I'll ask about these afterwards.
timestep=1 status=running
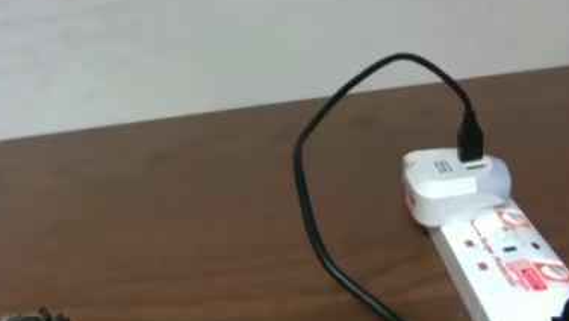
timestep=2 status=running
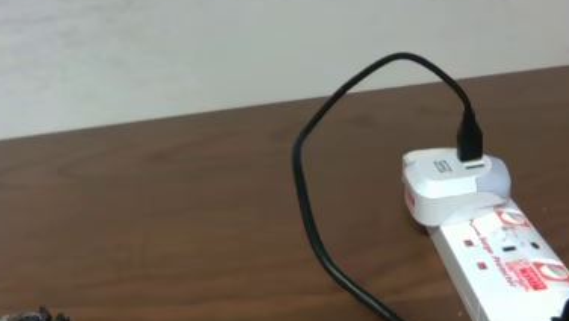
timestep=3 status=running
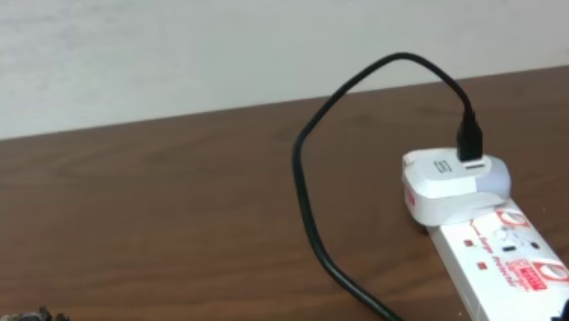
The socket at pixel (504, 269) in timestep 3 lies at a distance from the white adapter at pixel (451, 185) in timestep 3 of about 64 mm.
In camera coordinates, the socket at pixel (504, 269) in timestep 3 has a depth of 297 mm.
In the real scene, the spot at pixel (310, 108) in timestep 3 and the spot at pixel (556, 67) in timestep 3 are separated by 317 mm, point to point.
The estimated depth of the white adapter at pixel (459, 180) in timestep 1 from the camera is 331 mm.
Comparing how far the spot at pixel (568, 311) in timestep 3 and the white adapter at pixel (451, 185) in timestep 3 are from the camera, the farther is the white adapter at pixel (451, 185) in timestep 3.
